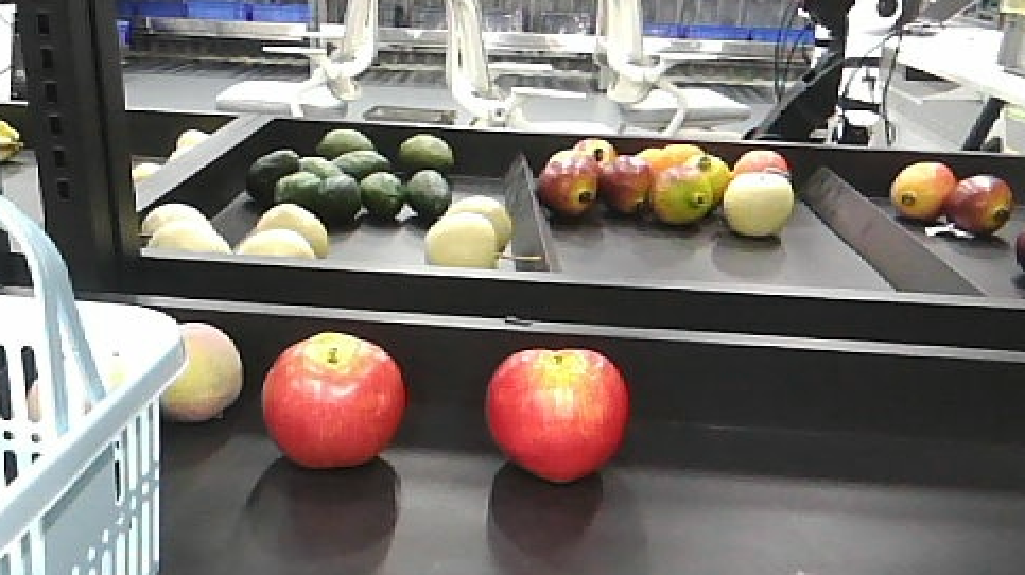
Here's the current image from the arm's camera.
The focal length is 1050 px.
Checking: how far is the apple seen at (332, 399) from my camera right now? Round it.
Approximately 69 centimetres

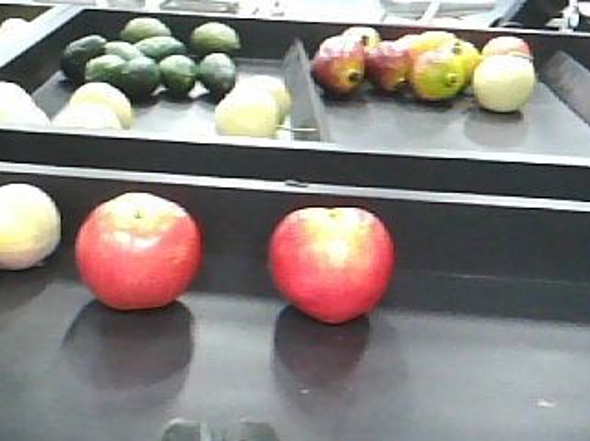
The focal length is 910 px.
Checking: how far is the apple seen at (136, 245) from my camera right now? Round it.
Approximately 70 centimetres

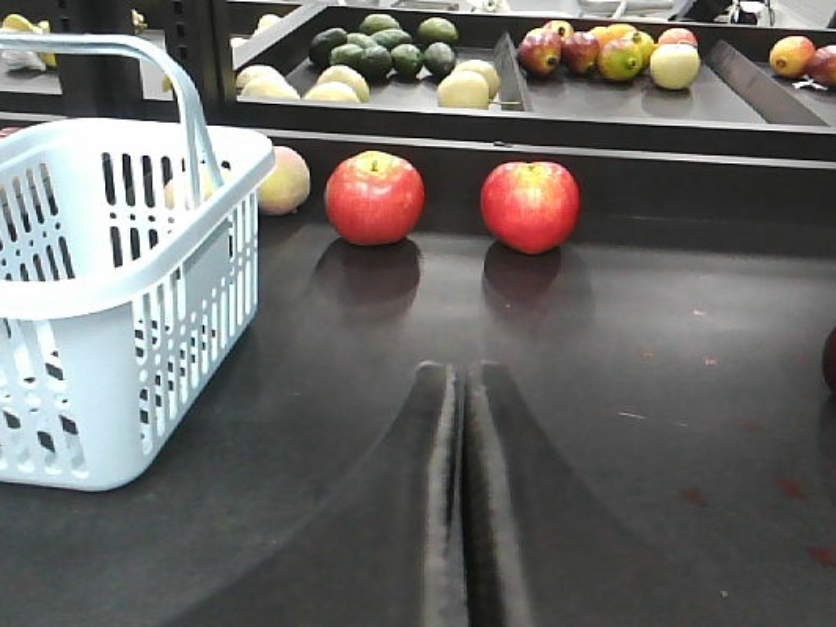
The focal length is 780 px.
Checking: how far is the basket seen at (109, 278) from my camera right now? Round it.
Approximately 39 centimetres

